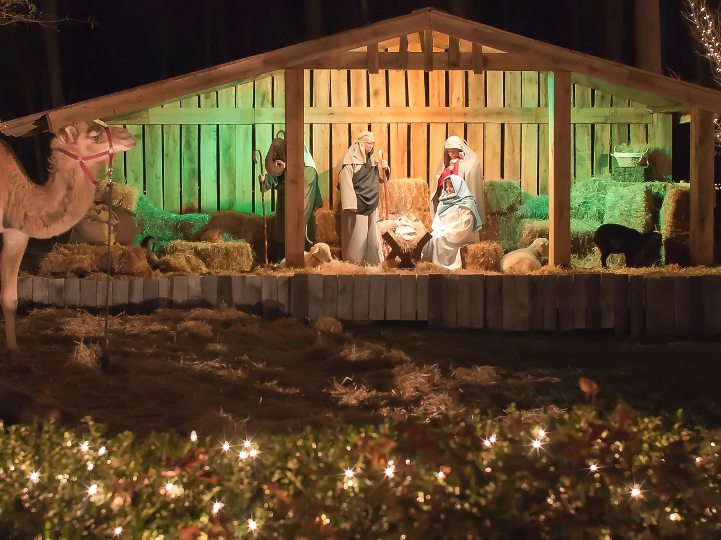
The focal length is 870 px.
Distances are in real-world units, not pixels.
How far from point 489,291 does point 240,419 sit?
4866 mm

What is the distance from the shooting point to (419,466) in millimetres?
4133

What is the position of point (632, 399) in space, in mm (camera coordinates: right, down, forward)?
(2142, 1023, 6938)

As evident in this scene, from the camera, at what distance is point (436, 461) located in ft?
13.7

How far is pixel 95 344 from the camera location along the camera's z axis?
327 inches

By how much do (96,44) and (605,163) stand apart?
78.8ft

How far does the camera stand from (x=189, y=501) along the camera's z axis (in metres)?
3.99

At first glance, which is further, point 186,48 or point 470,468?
point 186,48

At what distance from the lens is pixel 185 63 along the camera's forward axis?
32.8 m

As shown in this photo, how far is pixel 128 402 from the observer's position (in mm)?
6463

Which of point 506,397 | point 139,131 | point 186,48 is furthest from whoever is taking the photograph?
point 186,48

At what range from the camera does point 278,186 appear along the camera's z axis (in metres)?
13.5

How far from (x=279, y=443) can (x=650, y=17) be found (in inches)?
697

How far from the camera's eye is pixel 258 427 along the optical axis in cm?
578

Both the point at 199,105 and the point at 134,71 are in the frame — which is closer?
the point at 199,105

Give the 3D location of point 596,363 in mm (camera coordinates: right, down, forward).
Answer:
(2275, 909, 8488)

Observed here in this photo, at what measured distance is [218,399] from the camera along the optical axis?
6.63 meters

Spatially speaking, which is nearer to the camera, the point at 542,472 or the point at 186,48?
the point at 542,472

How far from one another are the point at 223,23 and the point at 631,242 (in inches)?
912

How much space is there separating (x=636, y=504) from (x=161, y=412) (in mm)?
3490

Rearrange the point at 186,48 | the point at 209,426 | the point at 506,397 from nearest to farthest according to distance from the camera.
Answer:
the point at 209,426 < the point at 506,397 < the point at 186,48

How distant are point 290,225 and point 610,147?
6610 mm

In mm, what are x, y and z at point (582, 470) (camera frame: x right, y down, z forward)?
(1071, 971, 4237)
